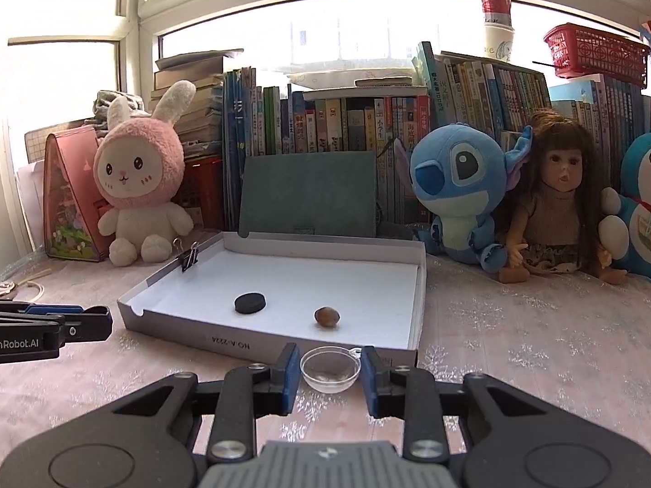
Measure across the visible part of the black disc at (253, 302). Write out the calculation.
True span ≈ 3.2 cm
Edges: (235, 306), (265, 300)
Apparent span = √((265 − 235)² + (306 − 300)²) = 31 px
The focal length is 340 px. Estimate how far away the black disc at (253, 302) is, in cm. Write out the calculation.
Distance = focal length × true span / apparent span = 340 × 3.2 / 31 = 35.1 cm
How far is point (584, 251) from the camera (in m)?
0.382
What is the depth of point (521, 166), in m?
0.387
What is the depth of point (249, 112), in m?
0.516
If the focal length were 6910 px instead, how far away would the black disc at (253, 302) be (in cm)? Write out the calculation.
Distance = focal length × true span / apparent span = 6910 × 3.2 / 31 = 713.3 cm
